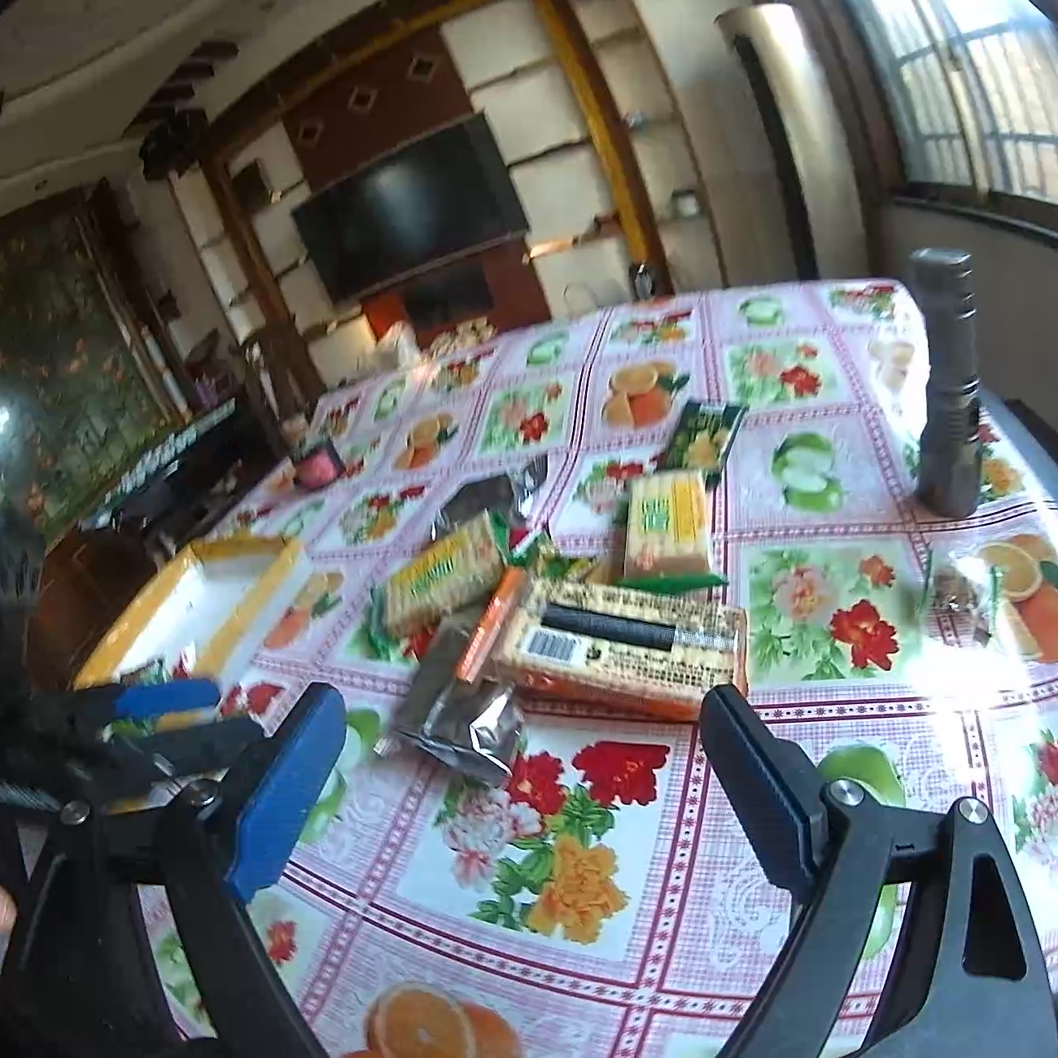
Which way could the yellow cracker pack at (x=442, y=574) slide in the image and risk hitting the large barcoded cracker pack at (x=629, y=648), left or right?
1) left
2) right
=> 2) right
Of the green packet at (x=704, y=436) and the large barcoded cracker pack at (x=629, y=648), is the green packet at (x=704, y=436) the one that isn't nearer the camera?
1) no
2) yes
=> 2) yes
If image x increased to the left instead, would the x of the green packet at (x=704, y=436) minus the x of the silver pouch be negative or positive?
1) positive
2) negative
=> 2) negative
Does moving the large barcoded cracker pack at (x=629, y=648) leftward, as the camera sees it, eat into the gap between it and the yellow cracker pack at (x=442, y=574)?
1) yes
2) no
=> 1) yes
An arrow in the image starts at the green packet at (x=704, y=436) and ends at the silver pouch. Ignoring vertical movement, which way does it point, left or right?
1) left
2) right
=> 1) left
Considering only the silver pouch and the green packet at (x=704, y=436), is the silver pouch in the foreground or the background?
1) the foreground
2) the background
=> 1) the foreground
